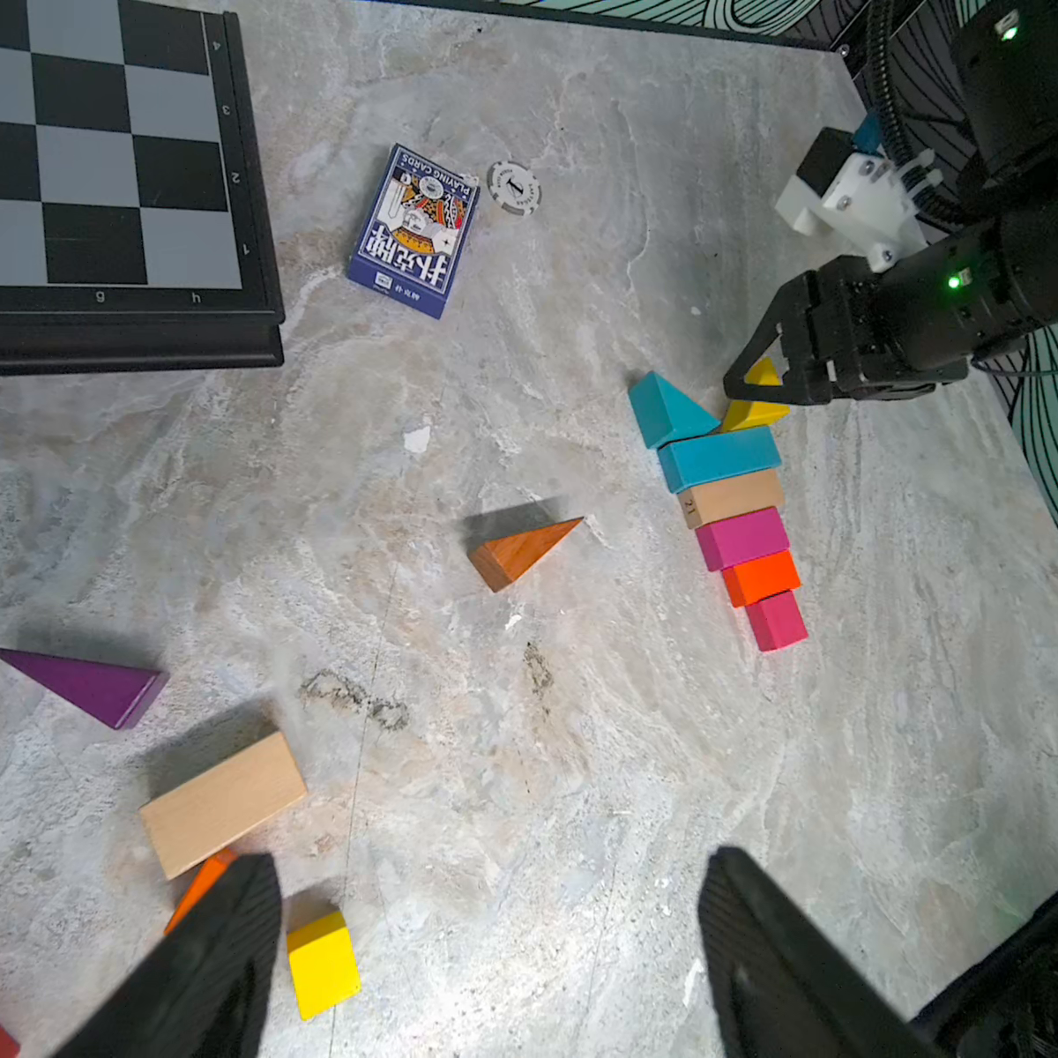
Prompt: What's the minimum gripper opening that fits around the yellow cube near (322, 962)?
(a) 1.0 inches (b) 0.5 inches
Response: a

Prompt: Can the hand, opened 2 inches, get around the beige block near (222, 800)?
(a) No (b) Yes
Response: b

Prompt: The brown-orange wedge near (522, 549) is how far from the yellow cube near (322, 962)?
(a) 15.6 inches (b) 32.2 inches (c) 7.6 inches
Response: c

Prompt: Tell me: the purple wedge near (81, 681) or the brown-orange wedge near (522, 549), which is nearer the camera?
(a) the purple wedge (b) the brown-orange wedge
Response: a

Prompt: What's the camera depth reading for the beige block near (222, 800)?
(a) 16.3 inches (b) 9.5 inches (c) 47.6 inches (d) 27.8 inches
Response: b

